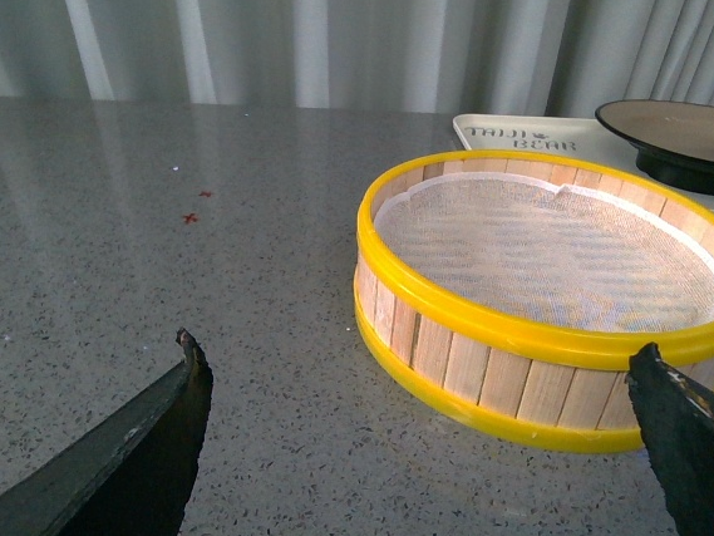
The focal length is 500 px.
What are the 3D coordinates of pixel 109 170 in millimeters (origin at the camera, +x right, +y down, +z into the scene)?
(-246, -97, 502)

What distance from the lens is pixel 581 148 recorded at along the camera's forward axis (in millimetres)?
617

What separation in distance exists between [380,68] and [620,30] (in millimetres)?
313

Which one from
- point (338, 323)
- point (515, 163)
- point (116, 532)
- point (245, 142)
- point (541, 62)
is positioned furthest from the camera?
point (541, 62)

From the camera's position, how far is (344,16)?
25.33 inches

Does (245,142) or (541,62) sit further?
(541,62)

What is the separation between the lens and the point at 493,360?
21.5cm

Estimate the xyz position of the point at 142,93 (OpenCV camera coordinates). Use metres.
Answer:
(-0.304, -0.247, 0.712)

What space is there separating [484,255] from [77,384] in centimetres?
24.3

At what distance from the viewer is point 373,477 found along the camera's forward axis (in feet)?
0.71

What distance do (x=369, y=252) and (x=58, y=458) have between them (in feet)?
0.65

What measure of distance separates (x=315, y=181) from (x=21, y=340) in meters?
0.28

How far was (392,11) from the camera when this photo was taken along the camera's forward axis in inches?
25.61

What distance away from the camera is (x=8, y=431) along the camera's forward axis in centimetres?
23.2

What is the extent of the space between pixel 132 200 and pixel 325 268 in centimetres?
20.5

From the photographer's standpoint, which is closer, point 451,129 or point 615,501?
point 615,501

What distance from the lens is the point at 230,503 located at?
0.20m

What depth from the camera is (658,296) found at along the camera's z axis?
0.944ft

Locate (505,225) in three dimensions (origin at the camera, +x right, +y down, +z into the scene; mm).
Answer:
(106, -31, 357)

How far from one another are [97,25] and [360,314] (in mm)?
587

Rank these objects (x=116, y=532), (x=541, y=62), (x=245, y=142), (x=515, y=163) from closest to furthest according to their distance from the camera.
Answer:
(x=116, y=532), (x=515, y=163), (x=245, y=142), (x=541, y=62)

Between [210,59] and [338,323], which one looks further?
[210,59]

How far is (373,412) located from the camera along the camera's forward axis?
247 mm
